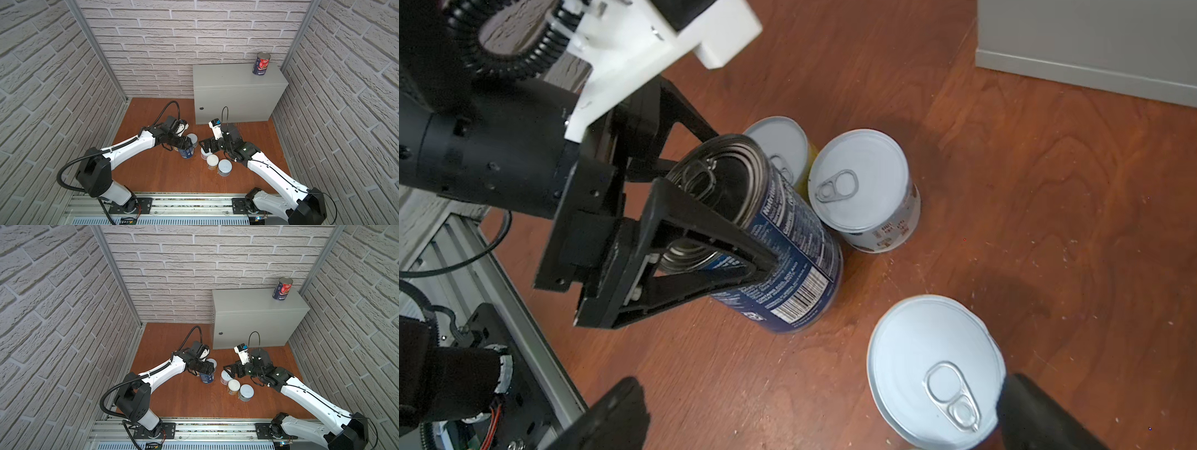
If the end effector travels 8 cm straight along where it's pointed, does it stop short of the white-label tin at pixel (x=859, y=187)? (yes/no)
yes
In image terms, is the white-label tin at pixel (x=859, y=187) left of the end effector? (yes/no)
no
